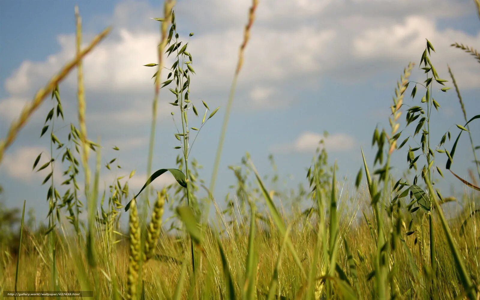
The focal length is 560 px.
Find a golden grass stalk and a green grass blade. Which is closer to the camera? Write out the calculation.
Golden grass stalk: at (82, 106), depth ≈ 54.7 cm
Green grass blade: at (278, 222), depth ≈ 68.6 cm
Compare the depths: 54.7 < 68.6
Closer to the camera: golden grass stalk
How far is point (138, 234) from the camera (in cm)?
59.7
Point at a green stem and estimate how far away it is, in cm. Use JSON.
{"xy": [223, 133], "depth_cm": 57.0}
